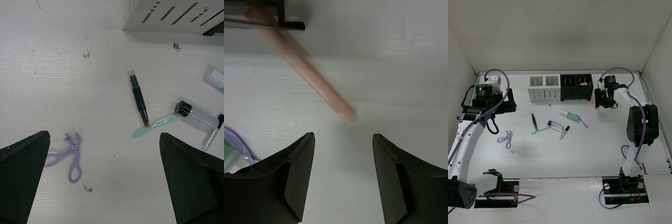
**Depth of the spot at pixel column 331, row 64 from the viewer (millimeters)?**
roughly 169 mm

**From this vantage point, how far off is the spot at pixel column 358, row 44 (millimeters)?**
roughly 159 mm

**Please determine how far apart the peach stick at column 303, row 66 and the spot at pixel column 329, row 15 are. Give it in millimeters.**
roughly 48 mm

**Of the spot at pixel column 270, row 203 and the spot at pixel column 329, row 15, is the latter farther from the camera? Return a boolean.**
true

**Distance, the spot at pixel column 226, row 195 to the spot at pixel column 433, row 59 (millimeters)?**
roughly 169 mm

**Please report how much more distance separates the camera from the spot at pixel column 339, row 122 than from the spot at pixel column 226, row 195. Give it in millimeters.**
roughly 143 mm

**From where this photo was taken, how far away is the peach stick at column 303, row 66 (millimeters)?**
roughly 167 mm

